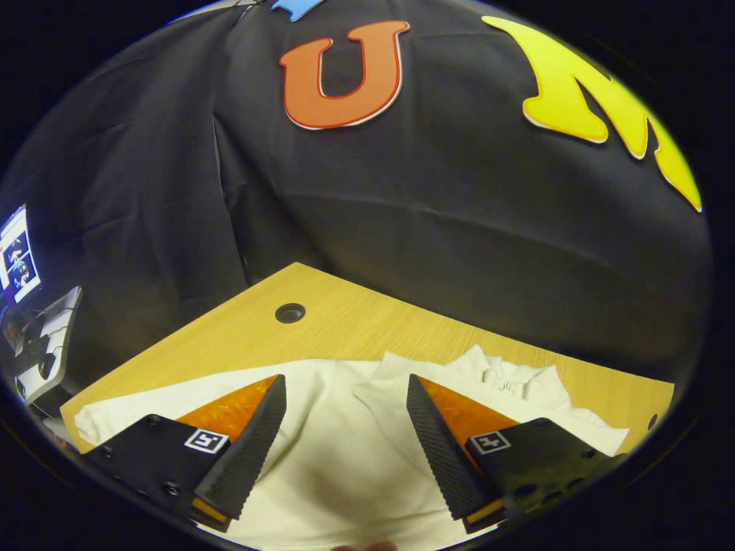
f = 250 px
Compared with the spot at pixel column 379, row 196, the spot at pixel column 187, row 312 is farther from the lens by 281 millimeters.
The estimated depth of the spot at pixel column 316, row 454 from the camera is 194 millimeters.
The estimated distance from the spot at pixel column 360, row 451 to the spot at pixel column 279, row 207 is 566 millimeters.
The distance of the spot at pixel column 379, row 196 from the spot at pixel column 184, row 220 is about 574 millimeters.
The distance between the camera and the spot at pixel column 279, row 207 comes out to 544 millimeters.
